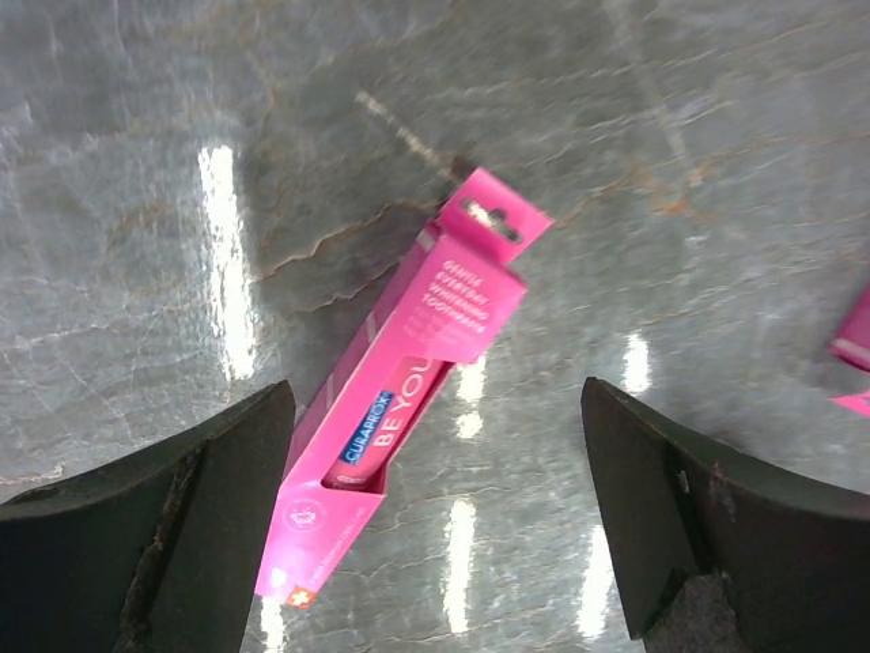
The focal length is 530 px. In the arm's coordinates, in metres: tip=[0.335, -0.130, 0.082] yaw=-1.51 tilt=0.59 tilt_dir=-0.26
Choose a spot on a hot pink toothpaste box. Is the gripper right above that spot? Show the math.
Hot pink toothpaste box: at (451, 295)
Spot straight below the gripper: (415, 348)
Offset right in the picture ≈ 0.012 m
Offset up in the picture ≈ 0.018 m
Picture right, in the arm's axes = (cos(yaw), sin(yaw)) = (cos(-1.51), sin(-1.51)) = (0.061, -0.998)
Picture up, in the arm's axes = (-sin(yaw), cos(yaw)) = (0.998, 0.061)
Move = offset right · picture right + offset up · picture up = 0.012 · (0.061, -0.998) + 0.018 · (0.998, 0.061) = (0.019, -0.011) m
Target = tip + move = (0.335, -0.130) + (0.019, -0.011) = (0.354, -0.141) m
Length of the move = √(0.019² + (-0.011)²) = 0.022 m
Lined up (within 0.02 m)? 0.022 ≥ 0.02, so no
